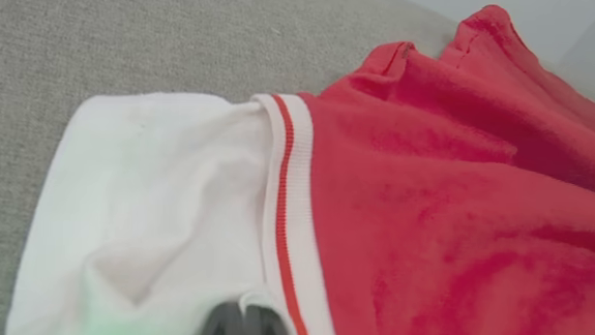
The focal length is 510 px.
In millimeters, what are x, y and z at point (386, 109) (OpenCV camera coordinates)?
(33, -21, 202)

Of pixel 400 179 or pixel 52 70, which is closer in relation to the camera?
pixel 52 70

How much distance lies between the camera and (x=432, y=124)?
210 millimetres

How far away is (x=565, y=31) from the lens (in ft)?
2.376

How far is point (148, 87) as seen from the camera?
0.178 m

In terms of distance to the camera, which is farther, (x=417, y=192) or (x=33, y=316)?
(x=417, y=192)

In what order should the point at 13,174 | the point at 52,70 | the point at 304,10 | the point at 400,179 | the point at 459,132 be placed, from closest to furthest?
the point at 13,174 < the point at 52,70 < the point at 400,179 < the point at 459,132 < the point at 304,10

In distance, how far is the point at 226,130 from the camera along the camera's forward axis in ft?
0.536

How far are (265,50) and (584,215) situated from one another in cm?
14.6

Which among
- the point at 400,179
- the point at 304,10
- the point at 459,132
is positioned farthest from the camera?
the point at 304,10

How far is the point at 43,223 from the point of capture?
12.4 cm

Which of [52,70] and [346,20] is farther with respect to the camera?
[346,20]

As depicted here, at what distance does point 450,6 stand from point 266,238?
0.590 meters

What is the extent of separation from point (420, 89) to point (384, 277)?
9.2 cm

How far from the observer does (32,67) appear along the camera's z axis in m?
0.162

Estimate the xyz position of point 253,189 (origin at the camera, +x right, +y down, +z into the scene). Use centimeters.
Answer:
(-1.3, 0.7, 15.6)

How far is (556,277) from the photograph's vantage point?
199 mm

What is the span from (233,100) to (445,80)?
0.086 metres

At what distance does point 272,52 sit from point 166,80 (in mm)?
60

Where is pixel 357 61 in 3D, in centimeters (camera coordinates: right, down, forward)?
(2.8, -4.9, 26.3)

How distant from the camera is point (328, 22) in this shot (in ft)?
0.928

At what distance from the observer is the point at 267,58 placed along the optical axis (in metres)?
0.225

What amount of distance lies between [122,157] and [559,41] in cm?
72.2
